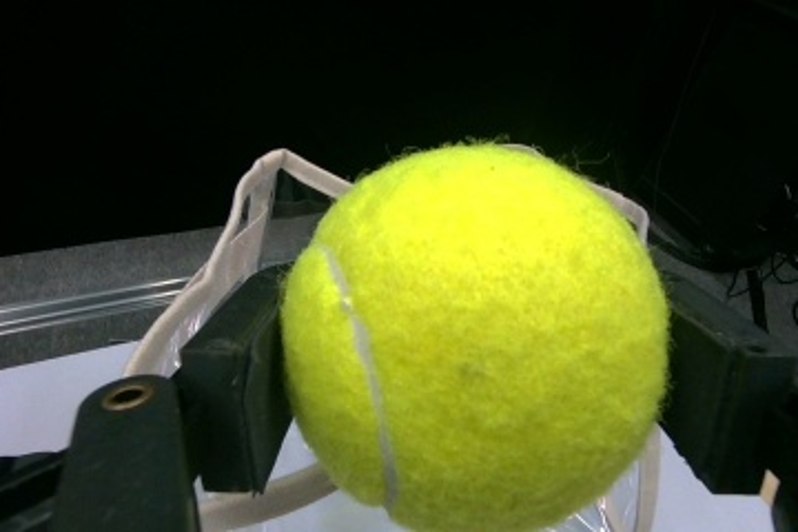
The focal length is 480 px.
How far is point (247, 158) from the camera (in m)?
1.278
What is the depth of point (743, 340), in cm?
7.0
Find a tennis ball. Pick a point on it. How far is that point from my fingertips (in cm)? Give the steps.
Where the fingertips would meet: pixel (460, 293), depth ≈ 11.2 cm
Tennis ball: pixel (473, 311), depth ≈ 6.1 cm
Ahead = object depth − fingertip depth = 6.1 − 11.2 = -5.1 cm
Right of the fingertips ≈ -0.2 cm
Down from the fingertips ≈ -0.1 cm
Distance = √(ahead² + right² + down²) = √((-5.1)² + (-0.2)² + (-0.1)²) = 5.1 cm
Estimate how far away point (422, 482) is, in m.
0.066
